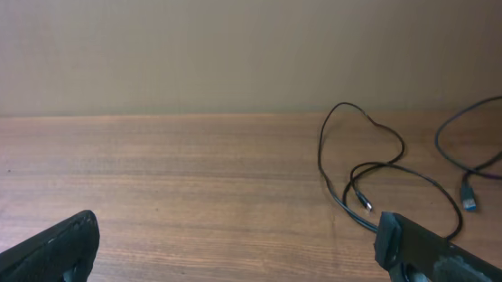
- I want to know the distance between the gripper fingertips and the small plug seen at column 466, row 192.
- approx. 15.6 in
